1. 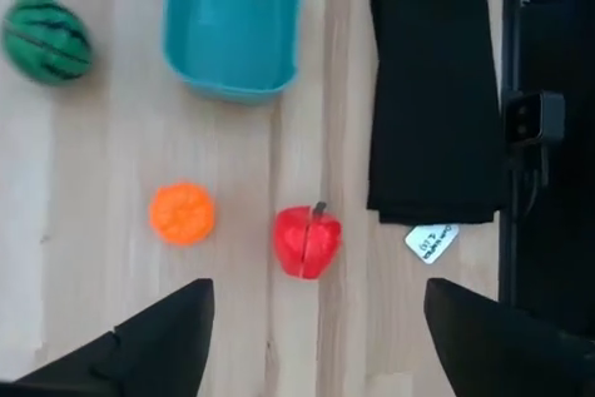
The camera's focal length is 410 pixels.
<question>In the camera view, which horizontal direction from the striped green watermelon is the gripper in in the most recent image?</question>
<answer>Right.</answer>
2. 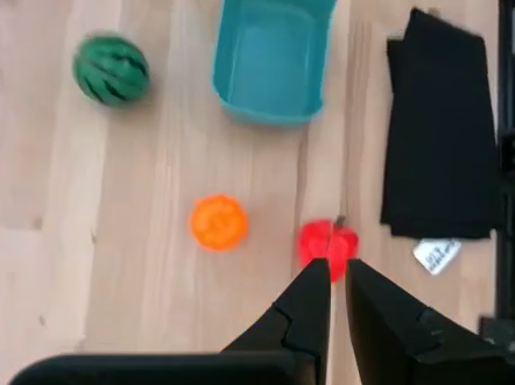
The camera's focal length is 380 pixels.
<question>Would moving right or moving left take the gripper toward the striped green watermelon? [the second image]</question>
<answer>Left.</answer>
